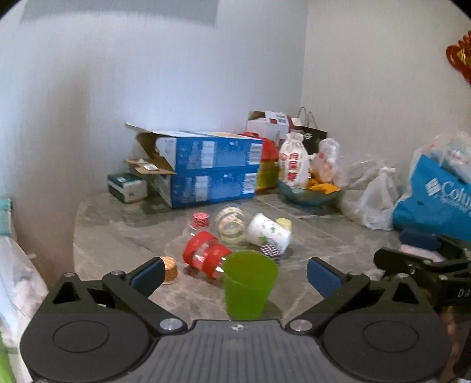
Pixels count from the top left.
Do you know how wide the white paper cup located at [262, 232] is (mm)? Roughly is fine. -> Approximately 55mm.
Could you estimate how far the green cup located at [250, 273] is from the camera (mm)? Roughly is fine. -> Depth: 301mm.
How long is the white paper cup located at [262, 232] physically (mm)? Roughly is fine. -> 92mm.
